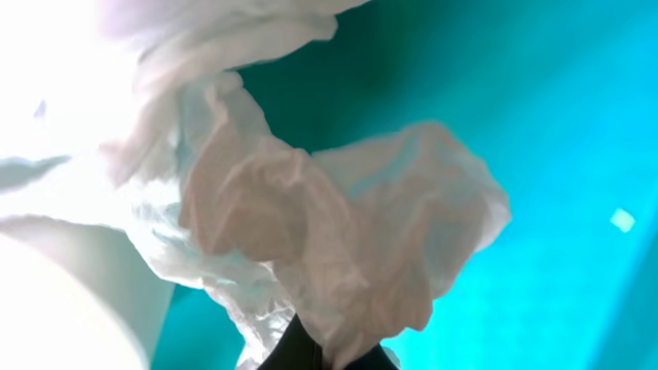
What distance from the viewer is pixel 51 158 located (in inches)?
3.64

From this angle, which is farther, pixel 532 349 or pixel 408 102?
pixel 532 349

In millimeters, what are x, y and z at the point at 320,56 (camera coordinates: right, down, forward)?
(-3, -37, 95)

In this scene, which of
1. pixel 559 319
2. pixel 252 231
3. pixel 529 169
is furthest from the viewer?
pixel 559 319

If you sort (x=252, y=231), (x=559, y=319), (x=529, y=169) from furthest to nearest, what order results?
(x=559, y=319) > (x=529, y=169) > (x=252, y=231)

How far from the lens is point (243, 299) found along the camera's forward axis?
0.101m

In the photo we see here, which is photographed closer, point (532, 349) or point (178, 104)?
point (178, 104)

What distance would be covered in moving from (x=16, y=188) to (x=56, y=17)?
0.049 meters

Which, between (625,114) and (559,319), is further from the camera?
(559,319)

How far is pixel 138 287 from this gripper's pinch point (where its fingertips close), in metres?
0.062

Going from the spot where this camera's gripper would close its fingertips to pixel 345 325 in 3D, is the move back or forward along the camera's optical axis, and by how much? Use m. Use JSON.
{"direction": "back", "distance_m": 0.026}

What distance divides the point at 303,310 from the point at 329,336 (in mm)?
11

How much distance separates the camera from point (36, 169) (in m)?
0.093

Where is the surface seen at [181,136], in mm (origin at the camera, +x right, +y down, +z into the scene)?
(-38, -13, 85)

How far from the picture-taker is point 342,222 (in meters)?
0.082

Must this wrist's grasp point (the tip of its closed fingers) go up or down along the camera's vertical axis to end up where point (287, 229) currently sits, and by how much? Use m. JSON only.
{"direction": "up", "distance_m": 0.023}

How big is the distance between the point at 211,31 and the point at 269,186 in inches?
1.66

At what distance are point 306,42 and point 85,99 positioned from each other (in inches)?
2.37

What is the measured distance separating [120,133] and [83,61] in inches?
0.79

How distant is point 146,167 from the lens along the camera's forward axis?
8.5cm

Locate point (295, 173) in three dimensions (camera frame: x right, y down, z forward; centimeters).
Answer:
(-0.9, -0.3, 8.3)

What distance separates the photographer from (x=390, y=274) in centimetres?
8.0

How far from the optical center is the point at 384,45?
3.56 inches

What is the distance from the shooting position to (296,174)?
0.083 meters

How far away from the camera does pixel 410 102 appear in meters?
0.098

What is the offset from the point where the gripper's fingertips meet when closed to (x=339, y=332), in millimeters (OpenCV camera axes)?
(3, -4, -28)

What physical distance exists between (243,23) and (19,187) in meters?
0.079
